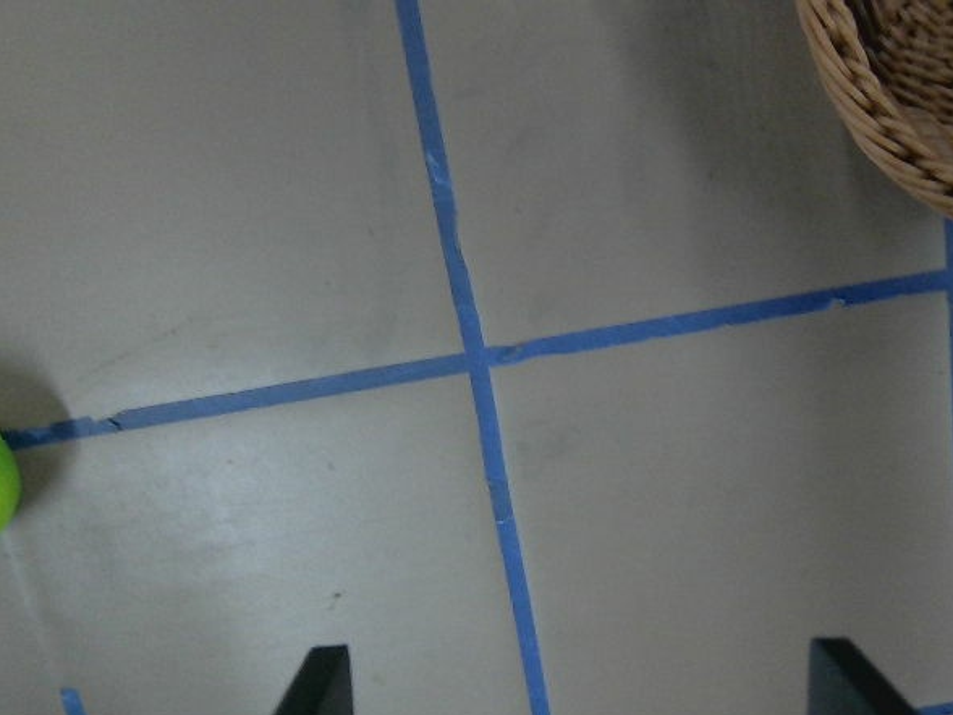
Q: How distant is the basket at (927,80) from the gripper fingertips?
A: Estimated at 31.1 cm.
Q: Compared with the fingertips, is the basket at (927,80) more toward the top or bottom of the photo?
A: The basket at (927,80) is closer to the top edge than the fingertips.
